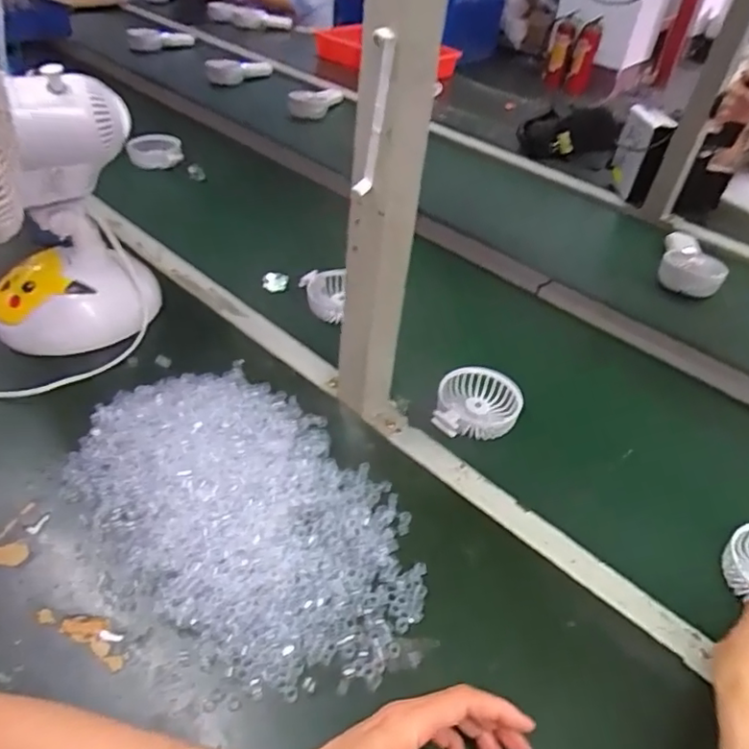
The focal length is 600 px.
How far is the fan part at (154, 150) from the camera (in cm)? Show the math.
Endpoints: (126, 152), (183, 150)
True size ≈ 10.3 cm
Size in the image = sqrt((183 - 126)^2 + (152 - 150)^2) = 57 px
Distance from the camera = focal length * true size / size in the image = 600 * 10.3 / 57 = 108.4 cm
